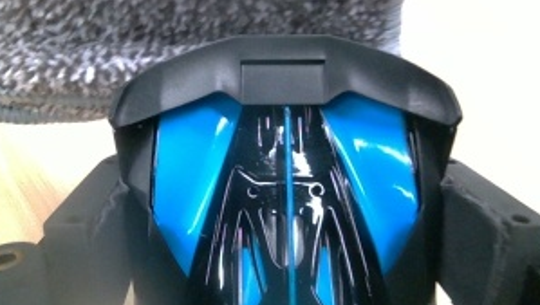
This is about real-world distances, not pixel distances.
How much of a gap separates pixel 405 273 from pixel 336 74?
3.8 centimetres

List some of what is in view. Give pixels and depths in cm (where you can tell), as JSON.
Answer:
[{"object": "cloth", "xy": [174, 8]}, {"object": "car", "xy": [288, 186], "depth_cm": 7.6}]

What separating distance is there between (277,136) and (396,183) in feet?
0.078

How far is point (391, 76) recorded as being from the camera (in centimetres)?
7.4

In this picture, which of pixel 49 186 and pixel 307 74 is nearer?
pixel 307 74

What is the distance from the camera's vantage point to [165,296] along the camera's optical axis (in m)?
0.073

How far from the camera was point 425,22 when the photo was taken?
0.821ft

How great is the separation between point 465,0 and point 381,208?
0.240 m

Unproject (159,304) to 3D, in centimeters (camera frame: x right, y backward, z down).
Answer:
(-2.1, -7.3, 2.9)

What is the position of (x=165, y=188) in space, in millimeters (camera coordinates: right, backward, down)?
(-20, -75, 7)

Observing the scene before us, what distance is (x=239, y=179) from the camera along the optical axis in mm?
77

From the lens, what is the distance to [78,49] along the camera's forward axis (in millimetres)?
82

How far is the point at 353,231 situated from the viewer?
7.5 cm

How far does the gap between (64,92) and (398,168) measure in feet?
0.244

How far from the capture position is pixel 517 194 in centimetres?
19.4

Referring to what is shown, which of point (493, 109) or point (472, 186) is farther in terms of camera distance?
point (493, 109)

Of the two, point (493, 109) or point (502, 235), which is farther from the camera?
point (493, 109)

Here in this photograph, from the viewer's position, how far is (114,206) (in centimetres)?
7.0
